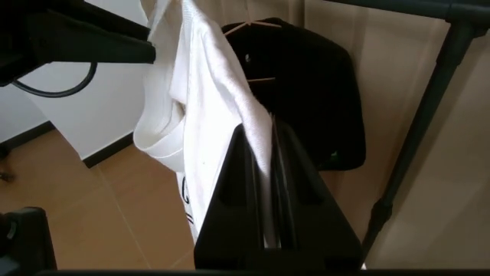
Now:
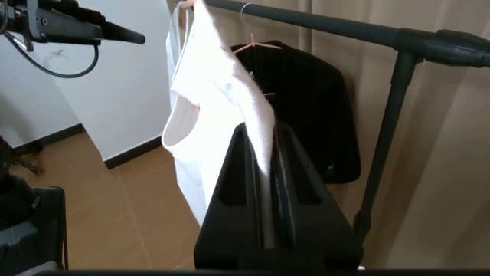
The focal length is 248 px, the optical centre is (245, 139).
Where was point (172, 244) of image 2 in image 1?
[168, 240]
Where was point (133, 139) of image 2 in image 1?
[111, 134]
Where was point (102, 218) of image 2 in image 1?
[88, 221]
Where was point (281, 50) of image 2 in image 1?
[281, 28]
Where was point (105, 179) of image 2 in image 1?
[85, 178]
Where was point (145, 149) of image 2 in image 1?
[127, 142]
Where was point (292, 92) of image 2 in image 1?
[293, 75]
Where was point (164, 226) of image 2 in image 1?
[157, 222]
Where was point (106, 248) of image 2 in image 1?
[98, 252]
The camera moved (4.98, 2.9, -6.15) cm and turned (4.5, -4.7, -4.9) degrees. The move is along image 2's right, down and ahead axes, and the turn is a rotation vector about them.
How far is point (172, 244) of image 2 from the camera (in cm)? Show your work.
Same point in image 1: (168, 240)
Lens distortion: small
With the camera's turn undone = (168, 240) rotated by (-4.5, 4.7, 4.9) degrees = (178, 254)
Disparity in y = 254 − 244 = 10 px
Pixels from centre = 254 − 139 = 115 px
Depth = (focal length × move down − pixels from centre × move ahead) ÷ disparity = (248 × 2.9 − 115 × (-6.15)) ÷ 10 = (719.2 − (-707.25)) ÷ 10 = 1426.45 ÷ 10 = 142.6 cm
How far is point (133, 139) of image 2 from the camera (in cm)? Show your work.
Same point in image 1: (111, 134)
Lens distortion: small
With the camera's turn undone = (111, 134) rotated by (-4.5, 4.7, 4.9) degrees = (136, 143)
Disparity in y = 143 − 139 = 4 px, too small to triangulate
Depth by eye ≈ 210.2 cm
